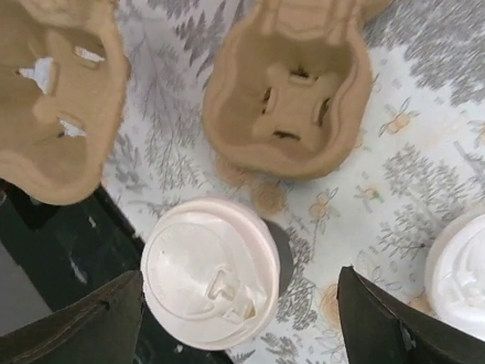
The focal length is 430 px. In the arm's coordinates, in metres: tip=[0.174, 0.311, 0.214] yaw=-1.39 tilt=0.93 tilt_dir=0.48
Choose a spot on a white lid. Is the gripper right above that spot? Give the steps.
White lid: pixel (211, 265)
Where the gripper would land: (339, 252)
Gap right in the picture ≈ -0.054 m
Gap up in the picture ≈ -0.003 m
Picture right, in the arm's axes = (cos(yaw), sin(yaw)) = (cos(-1.39), sin(-1.39)) = (0.180, -0.984)
Picture up, in the arm's axes = (-sin(yaw), cos(yaw)) = (0.984, 0.180)
Move = gap right × picture right + gap up × picture up = -0.054 × (0.180, -0.984) + (-0.003) × (0.984, 0.180) = (-0.013, 0.053) m
Goal = tip + move = (0.174, 0.311) + (-0.013, 0.053) = (0.161, 0.364) m
Distance to move = √((-0.013)² + 0.053²) = 0.055 m
Lined up (within 0.02 m)? 0.055 ≥ 0.02, so no
